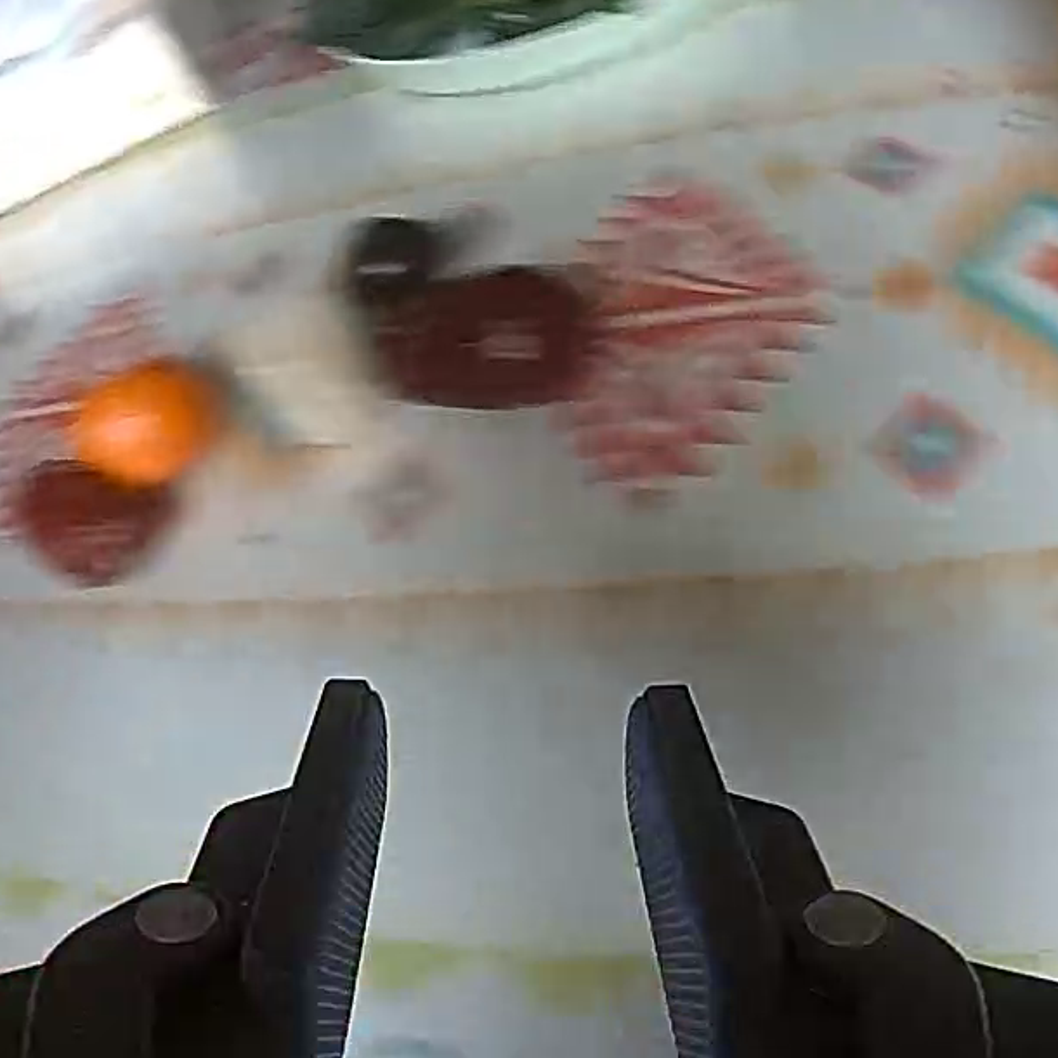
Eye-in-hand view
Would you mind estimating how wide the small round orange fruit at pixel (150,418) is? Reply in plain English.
The physical width of the small round orange fruit at pixel (150,418) comes out to 3.5 centimeters.

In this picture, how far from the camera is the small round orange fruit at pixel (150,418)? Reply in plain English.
The small round orange fruit at pixel (150,418) is at a depth of 24.9 centimeters.

